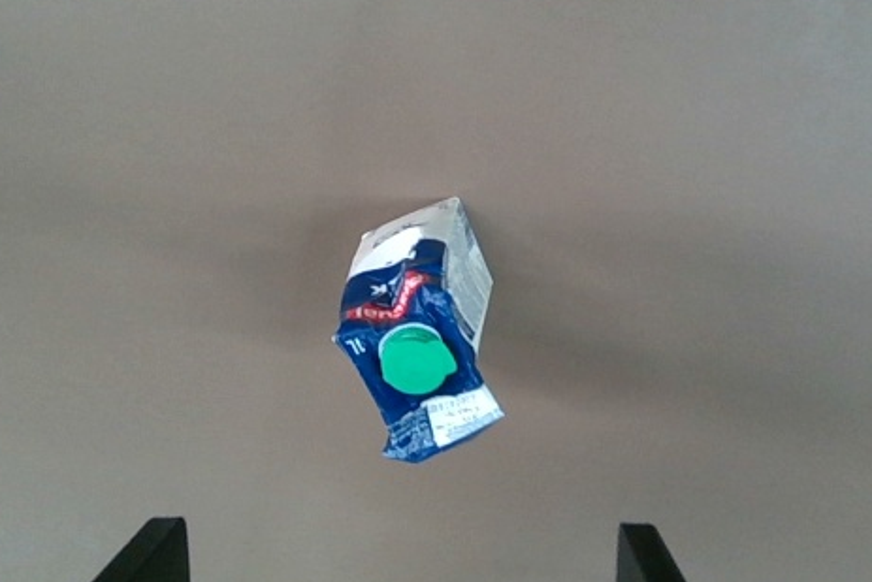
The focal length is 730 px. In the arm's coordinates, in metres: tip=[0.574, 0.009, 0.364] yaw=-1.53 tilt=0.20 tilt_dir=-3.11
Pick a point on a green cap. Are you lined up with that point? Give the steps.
Green cap: pixel (419, 362)
Where the gripper would land: (434, 242)
Offset right in the picture ≈ -0.006 m
Offset up in the picture ≈ -0.035 m
Picture right, in the arm's axes = (cos(yaw), sin(yaw)) = (cos(-1.53), sin(-1.53)) = (0.041, -0.999)
Picture up, in the arm's axes = (-sin(yaw), cos(yaw)) = (0.999, 0.041)
Move = offset right × picture right + offset up × picture up = -0.006 × (0.041, -0.999) + (-0.035) × (0.999, 0.041) = (-0.035, 0.005) m
Goal = tip + move = (0.574, 0.009) + (-0.035, 0.005) = (0.539, 0.014) m
Distance to move = √((-0.035)² + 0.005²) = 0.035 m
Lined up (within 0.02 m)? 0.035 ≥ 0.02, so no
